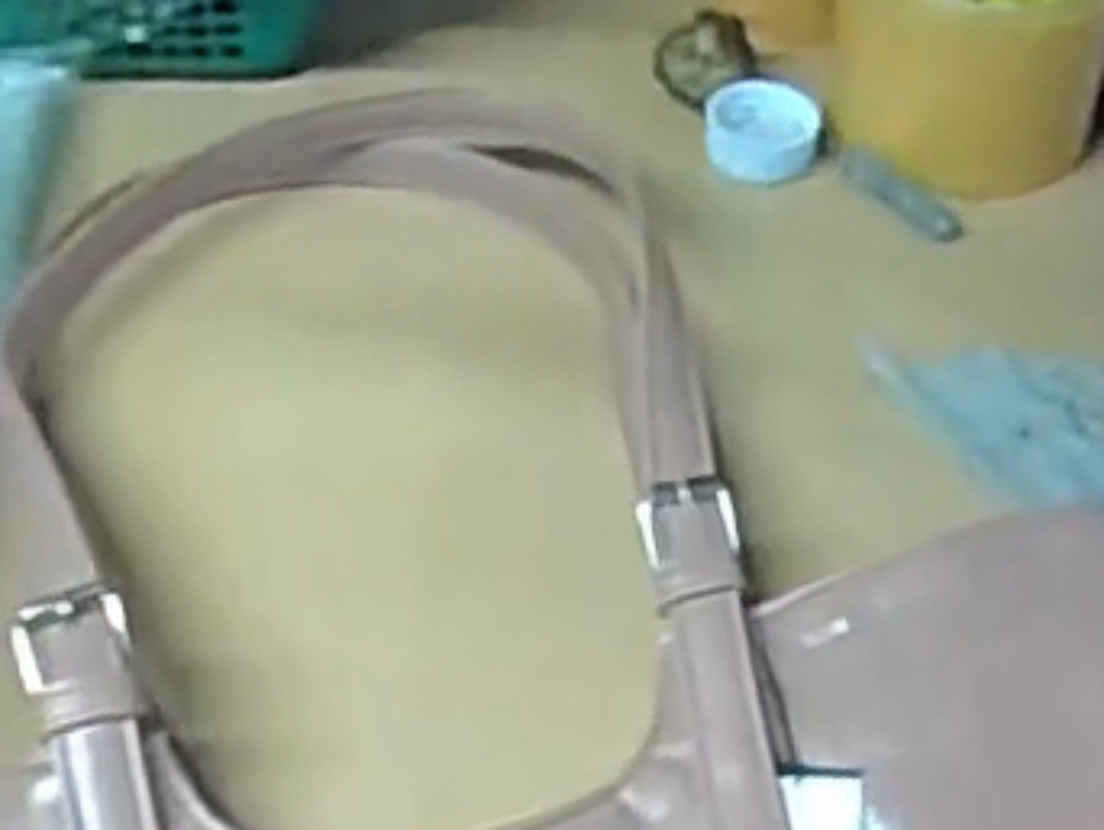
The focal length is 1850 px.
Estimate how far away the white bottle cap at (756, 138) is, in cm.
68.0
